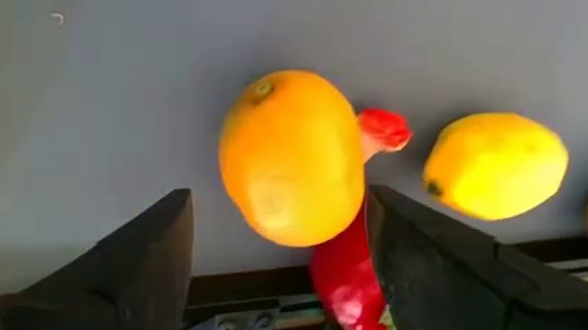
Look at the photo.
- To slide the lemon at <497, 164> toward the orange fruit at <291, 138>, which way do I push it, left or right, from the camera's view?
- left
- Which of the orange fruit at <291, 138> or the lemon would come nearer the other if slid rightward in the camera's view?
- the orange fruit
